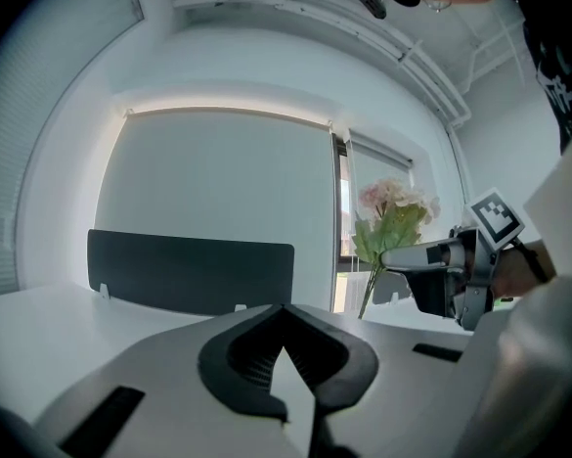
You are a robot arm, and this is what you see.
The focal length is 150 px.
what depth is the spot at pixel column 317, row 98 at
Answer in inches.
around 24.4in

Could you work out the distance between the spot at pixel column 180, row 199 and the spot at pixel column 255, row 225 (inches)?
around 13.6in

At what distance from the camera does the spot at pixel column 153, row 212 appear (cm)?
around 50.2cm

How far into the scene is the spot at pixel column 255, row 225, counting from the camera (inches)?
around 23.9in

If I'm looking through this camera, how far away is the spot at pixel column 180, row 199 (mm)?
around 539mm

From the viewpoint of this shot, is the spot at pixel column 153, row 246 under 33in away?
yes

